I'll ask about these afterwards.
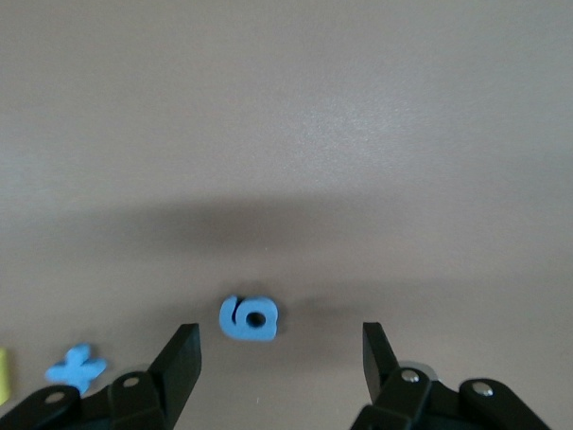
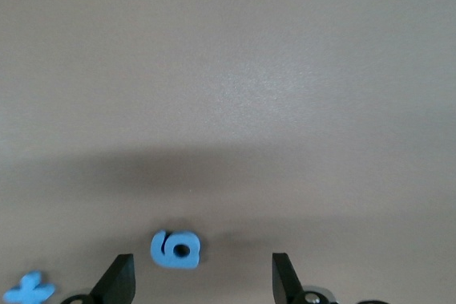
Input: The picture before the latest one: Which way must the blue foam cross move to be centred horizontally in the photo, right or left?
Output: Right
